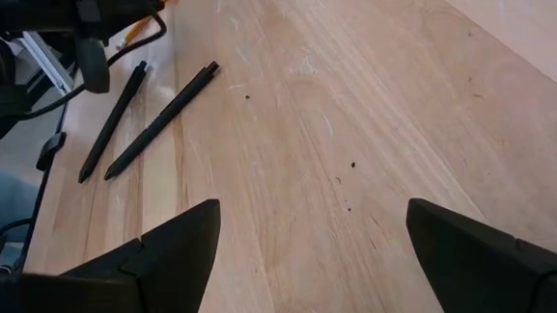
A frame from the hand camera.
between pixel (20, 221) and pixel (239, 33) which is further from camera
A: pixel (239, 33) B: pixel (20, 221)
B: pixel (20, 221)
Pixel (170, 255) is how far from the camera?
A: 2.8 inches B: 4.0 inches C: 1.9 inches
A: 2.8 inches
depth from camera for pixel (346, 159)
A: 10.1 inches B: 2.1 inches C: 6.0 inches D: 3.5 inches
C: 6.0 inches
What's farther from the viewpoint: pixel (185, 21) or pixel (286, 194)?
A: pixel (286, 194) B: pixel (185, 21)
B: pixel (185, 21)
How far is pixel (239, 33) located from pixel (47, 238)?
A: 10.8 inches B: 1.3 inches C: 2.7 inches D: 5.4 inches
A: 10.8 inches
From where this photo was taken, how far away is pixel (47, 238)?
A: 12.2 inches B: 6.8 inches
A: 12.2 inches
